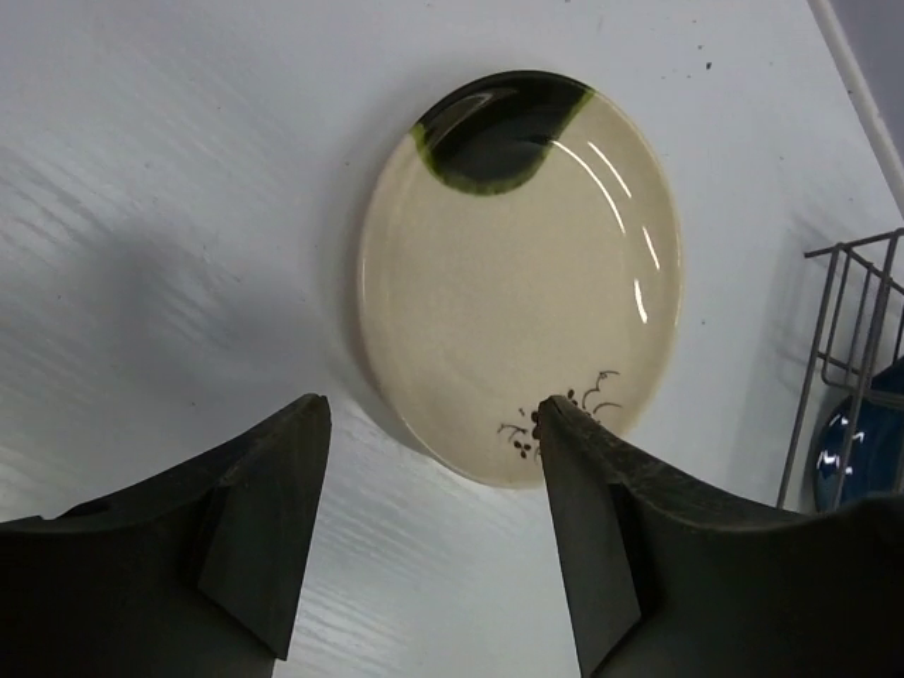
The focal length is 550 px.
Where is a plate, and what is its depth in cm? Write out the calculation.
Pixel: (519, 260)
Opposite edges: (519, 72), (519, 486)
Size in pixels = 486 − 72 = 414 px
Real size ≈ 14.6 cm
Distance from the camera = focal length × real size / size in pixels = 550 × 14.6 / 414 = 19.4 cm
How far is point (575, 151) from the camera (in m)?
0.21
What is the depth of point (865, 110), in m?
0.35
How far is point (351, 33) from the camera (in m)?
0.17
